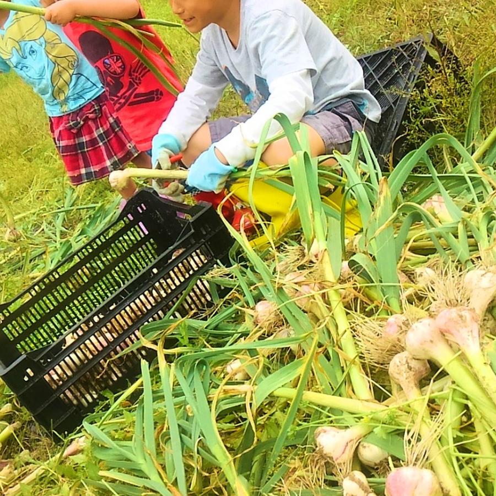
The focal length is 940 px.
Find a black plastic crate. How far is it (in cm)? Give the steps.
Location: (398, 85)
Edges: (376, 153), (418, 36)
Size in the image = √((418 − 376)² + (153 − 36)²) = 124 px
True size ≈ 26.1 cm
Distance = focal length × true size / size in the image = 940 × 26.1 / 124 = 197.9 cm
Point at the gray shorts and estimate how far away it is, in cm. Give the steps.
Location: (321, 122)
Edges: (208, 125), (375, 125)
Size in the image = 375 − 208 = 167 px
True size ≈ 31.4 cm
Distance = focal length × true size / size in the image = 940 × 31.4 / 167 = 176.7 cm
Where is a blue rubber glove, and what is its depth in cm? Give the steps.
Location: (209, 172)
Edges: (189, 186), (222, 163)
Size in the image = √((222 − 189)² + (186 − 163)²) = 40 px
True size ≈ 7.1 cm
Distance = focal length × true size / size in the image = 940 × 7.1 / 40 = 166.8 cm
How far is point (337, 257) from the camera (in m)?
1.342
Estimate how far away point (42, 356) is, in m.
1.585
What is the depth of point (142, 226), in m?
1.857
